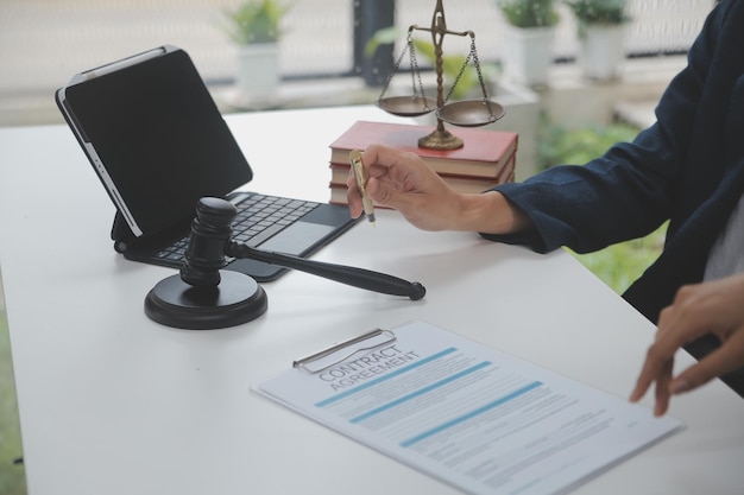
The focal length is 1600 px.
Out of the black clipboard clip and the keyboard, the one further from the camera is the keyboard.
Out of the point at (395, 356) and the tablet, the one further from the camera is the tablet.
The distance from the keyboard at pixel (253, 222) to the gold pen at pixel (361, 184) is 0.17m.
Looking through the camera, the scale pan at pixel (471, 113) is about 1.95m away.
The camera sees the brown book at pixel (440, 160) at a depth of 1.93m.
